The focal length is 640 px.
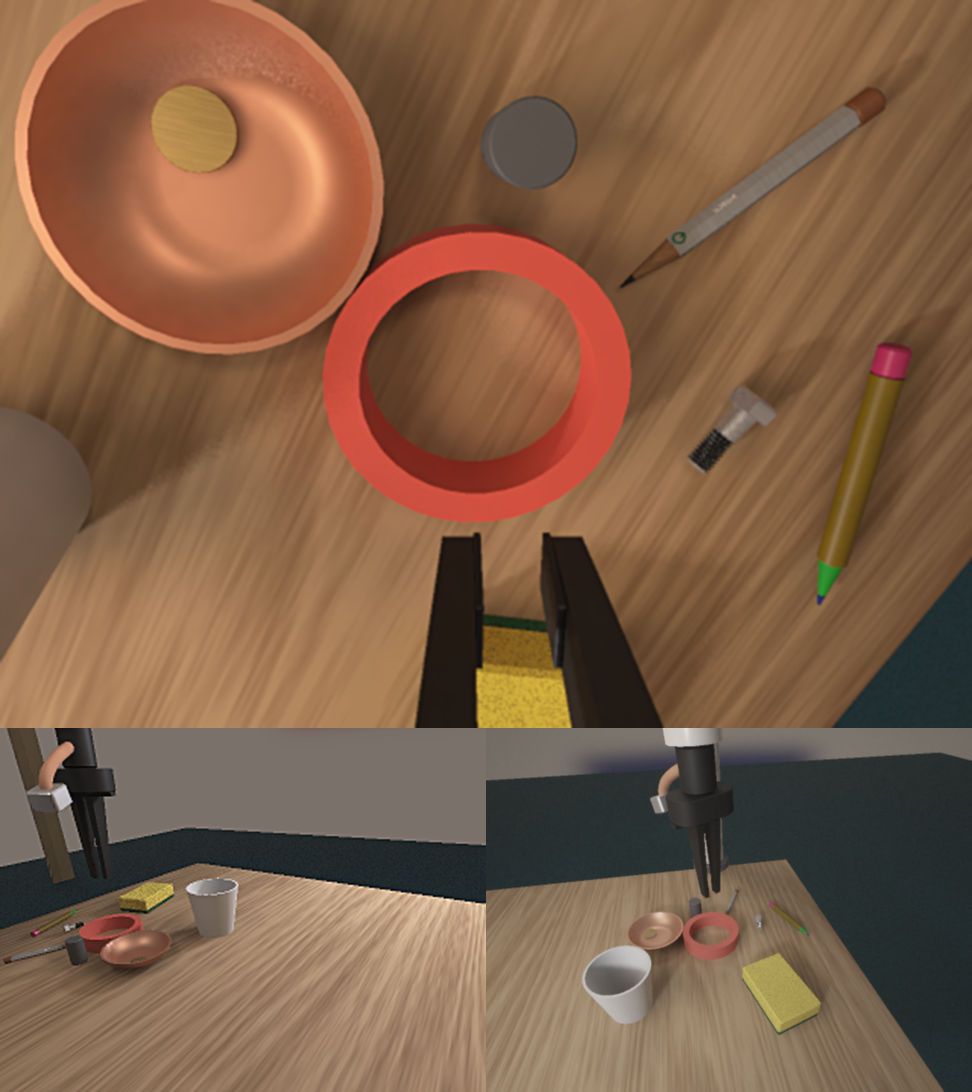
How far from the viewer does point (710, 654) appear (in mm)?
276

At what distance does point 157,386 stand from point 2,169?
0.080 metres

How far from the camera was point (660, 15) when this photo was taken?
19.6 centimetres

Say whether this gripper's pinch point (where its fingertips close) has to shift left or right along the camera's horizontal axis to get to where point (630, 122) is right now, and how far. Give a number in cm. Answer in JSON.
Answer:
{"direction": "right", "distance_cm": 4.1}

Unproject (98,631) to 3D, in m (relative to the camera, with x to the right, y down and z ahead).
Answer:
(-0.151, 0.105, 0.250)

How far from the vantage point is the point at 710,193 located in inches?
8.42

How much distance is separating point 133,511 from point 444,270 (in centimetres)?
15.0

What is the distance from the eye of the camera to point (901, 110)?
0.210 metres

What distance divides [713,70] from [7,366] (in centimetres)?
25.1

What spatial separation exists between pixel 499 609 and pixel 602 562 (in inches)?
1.83

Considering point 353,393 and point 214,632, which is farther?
point 214,632

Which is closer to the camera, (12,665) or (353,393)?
(353,393)

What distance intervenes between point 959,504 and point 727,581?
0.322 ft

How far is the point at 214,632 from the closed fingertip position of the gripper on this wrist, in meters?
0.180

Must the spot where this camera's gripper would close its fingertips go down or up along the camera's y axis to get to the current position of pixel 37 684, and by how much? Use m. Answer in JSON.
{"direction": "down", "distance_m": 0.088}

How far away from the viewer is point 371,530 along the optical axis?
24.5 centimetres

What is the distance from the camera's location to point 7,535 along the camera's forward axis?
0.176m

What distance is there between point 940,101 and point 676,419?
0.135 metres

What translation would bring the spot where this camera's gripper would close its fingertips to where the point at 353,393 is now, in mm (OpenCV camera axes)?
(-47, -30, 71)

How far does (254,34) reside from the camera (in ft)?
0.573

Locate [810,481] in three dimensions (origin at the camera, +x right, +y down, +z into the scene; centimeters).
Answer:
(12.8, 4.6, 25.2)

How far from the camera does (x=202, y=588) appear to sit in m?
0.247

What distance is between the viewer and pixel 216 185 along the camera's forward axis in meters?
0.198

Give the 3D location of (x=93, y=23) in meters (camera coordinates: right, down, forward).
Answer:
(-0.101, -0.088, 0.165)

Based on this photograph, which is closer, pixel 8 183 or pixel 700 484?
pixel 8 183
